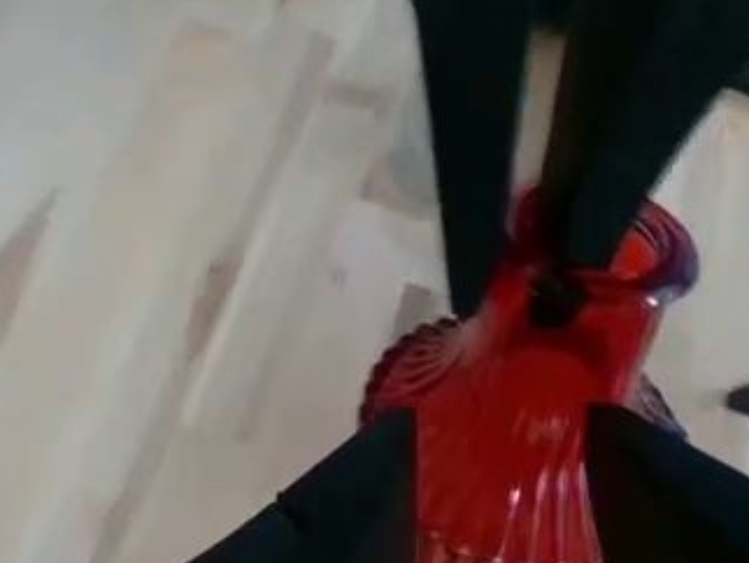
**sideways move needed to align with the ribbed belly at pixel (498, 466) (centimetres)? Leave out the unit. Positive means right.**
-0.3

**vertical offset of the ribbed belly at pixel (498, 466) from the tool axis in the tool frame (centimetres)? Leave out the unit. Count up as positive.**
-0.5

